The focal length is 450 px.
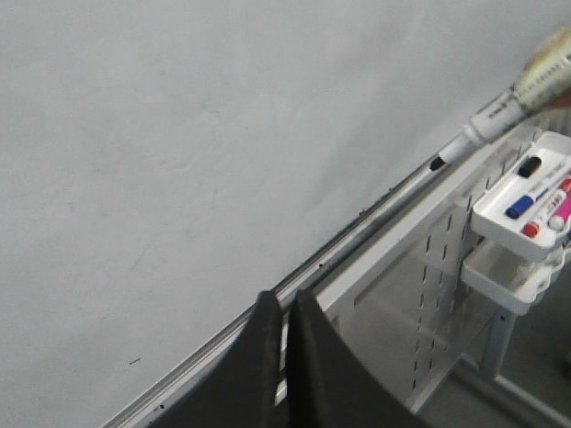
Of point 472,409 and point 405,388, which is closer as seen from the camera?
point 405,388

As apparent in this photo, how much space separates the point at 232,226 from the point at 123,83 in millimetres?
92

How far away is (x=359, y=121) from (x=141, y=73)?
14.7 centimetres

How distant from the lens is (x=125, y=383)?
0.221 m

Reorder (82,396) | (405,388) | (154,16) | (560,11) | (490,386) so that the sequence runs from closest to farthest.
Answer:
1. (154,16)
2. (82,396)
3. (560,11)
4. (405,388)
5. (490,386)

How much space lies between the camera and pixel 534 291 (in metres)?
0.536

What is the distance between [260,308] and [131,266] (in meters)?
0.111

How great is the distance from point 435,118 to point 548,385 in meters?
1.064

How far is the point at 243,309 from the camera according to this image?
265 millimetres

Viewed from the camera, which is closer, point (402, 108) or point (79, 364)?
point (79, 364)

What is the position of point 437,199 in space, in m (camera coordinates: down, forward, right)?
(-0.013, 0.407, 0.136)

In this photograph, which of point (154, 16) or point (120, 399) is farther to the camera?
point (120, 399)

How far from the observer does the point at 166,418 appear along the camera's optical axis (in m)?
0.064

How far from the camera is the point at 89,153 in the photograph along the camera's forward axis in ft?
0.528

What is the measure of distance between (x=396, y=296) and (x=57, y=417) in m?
0.325

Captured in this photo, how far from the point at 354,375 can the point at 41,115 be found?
126 millimetres

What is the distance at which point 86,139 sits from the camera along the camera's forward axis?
6.23 inches

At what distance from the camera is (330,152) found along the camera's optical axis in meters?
0.264

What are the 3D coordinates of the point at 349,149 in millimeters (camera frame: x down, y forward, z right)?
(-40, 277, 40)

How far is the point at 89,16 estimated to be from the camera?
0.143 metres

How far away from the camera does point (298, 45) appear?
211 millimetres

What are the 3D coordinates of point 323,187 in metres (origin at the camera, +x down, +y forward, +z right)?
(-0.016, 0.273, 0.023)

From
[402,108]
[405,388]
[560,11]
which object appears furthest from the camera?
[405,388]
